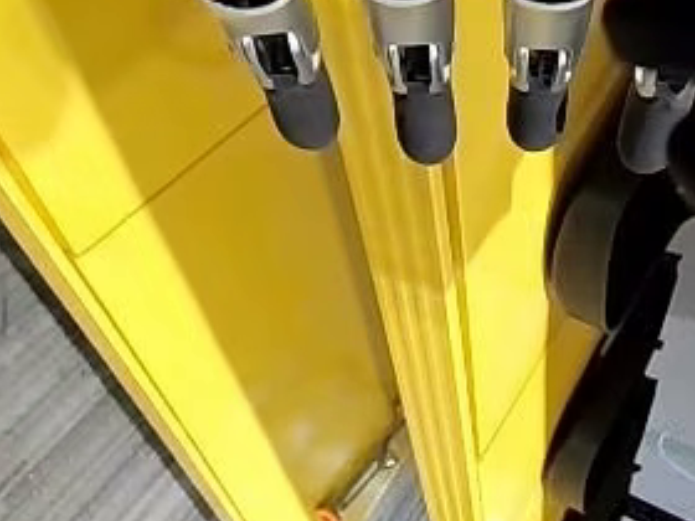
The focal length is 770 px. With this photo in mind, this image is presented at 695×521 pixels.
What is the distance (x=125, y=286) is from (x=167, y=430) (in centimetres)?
17.3

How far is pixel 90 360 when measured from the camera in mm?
928

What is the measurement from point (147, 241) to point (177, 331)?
9.9 centimetres

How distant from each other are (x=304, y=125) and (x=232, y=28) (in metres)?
0.035

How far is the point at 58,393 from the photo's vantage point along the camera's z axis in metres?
0.905

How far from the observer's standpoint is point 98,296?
676 millimetres

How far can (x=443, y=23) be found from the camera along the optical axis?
154 millimetres

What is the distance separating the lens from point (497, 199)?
1.131ft

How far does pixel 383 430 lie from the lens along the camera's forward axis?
1094 mm

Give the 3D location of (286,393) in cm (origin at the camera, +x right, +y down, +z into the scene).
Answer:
(-6.8, 15.3, 90.2)

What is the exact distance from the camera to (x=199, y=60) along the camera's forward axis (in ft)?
2.270

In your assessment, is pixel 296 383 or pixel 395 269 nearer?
pixel 395 269

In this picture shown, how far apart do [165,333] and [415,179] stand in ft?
1.573

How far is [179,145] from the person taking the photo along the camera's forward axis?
0.699m

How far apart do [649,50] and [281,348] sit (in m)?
0.824

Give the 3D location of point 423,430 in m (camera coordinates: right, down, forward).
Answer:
(0.048, 0.107, 0.482)

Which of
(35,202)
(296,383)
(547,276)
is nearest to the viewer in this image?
(547,276)

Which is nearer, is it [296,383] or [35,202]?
[35,202]

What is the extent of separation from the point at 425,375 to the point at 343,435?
2.024ft

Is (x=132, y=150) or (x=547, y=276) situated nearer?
(x=547, y=276)

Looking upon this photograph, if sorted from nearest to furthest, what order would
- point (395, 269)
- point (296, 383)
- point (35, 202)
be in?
point (395, 269) < point (35, 202) < point (296, 383)

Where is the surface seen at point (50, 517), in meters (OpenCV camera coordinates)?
(-0.336, 0.298, 0.944)

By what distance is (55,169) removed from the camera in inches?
24.43
